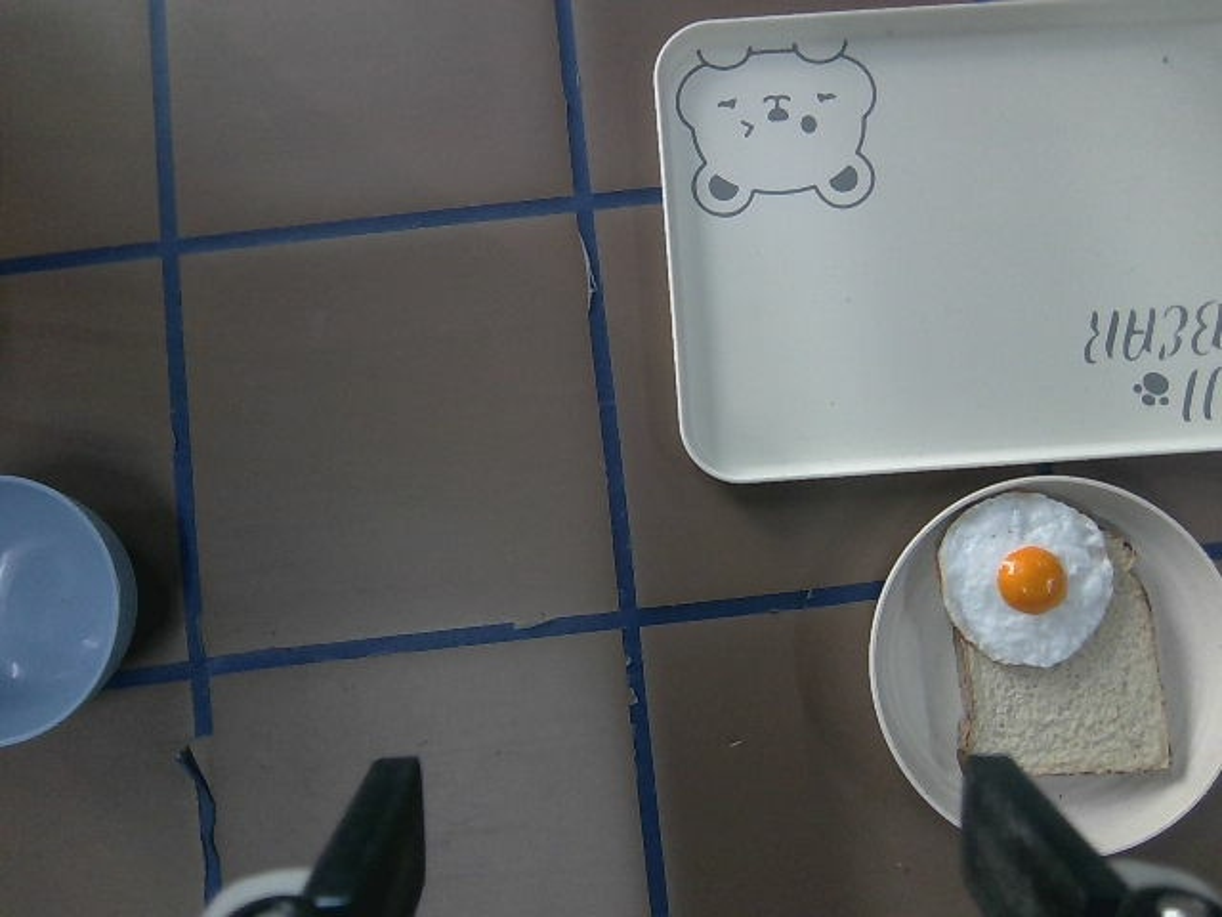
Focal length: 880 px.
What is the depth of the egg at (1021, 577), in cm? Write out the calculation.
Physical size ~ 9.2 cm
Edge pixels: (943, 538), (1102, 618)
Size in the image = sqrt((1102 - 943)**2 + (618 - 538)**2) = 178 px
Distance from the camera = focal length * physical size / size in the image = 880 * 9.2 / 178 = 45.5 cm
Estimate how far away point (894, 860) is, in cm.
48.0
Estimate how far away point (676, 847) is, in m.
0.482
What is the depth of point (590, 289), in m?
0.506
